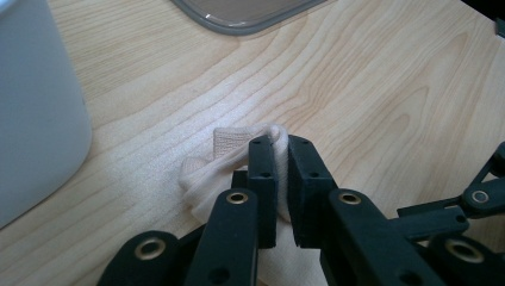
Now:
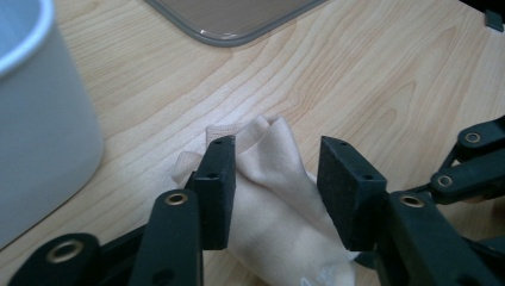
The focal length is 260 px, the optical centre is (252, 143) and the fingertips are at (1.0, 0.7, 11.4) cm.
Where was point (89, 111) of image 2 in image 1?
[78, 96]
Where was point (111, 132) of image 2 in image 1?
[101, 122]
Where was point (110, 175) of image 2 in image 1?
[98, 171]
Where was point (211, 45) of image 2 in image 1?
[217, 32]
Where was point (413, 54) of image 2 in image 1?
[426, 57]
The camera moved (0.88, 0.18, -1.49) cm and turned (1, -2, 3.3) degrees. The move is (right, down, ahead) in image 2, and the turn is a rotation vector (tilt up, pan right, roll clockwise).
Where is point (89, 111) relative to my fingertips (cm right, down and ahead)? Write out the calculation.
Match in image 1: (78, 96)
Lens distortion: small
With the camera's turn undone = (78, 96) rotated by (-1, 2, -3.3) degrees = (89, 111)
Disparity in x = 89 − 89 = 0 px, too small to triangulate
Depth ≈ 10.7 cm
Right of the camera = (x − centre x) × depth ÷ focal length = (89 − 252) × 10.7 ÷ 260 = -6.7 cm
Down from the camera = (y − centre y) × depth ÷ focal length = (111 − 143) × 10.7 ÷ 260 = -1.3 cm
Offset = (right, down, depth) − fingertips = (-6.7, -1.3, 10.7) − (1.0, 0.7, 11.4) = (-7.7, -2.0, -0.7) cm
Between the fingers? no
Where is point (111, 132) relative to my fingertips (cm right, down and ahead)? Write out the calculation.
Match in image 1: (101, 122)
Lens distortion: small
With the camera's turn undone = (101, 122) rotated by (-1, 2, -3.3) degrees = (112, 135)
Disparity in y = 135 − 132 = 3 px, too small to triangulate
Depth ≈ 14.4 cm
Right of the camera = (x − centre x) × depth ÷ focal length = (111 − 252) × 14.4 ÷ 260 = -7.8 cm
Down from the camera = (y − centre y) × depth ÷ focal length = (132 − 143) × 14.4 ÷ 260 = -0.6 cm
Offset = (right, down, depth) − fingertips = (-7.8, -0.6, 14.4) − (1.0, 0.7, 11.4) = (-8.8, -1.3, 3.0) cm
Between the fingers? no
